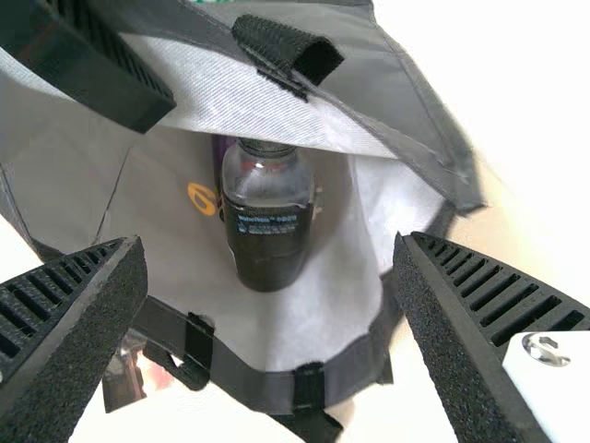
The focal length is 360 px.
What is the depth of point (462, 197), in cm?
13.1
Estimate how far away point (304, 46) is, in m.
0.143
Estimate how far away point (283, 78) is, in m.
0.157
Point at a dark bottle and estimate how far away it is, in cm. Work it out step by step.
Pixel: (267, 182)
Opposite edges: (224, 215), (312, 215)
Size in pixels = 312 − 224 = 88 px
Physical size ≈ 6.3 cm
Depth = focal length × physical size ÷ size in pixels = 360 × 6.3 ÷ 88 = 25.8 cm
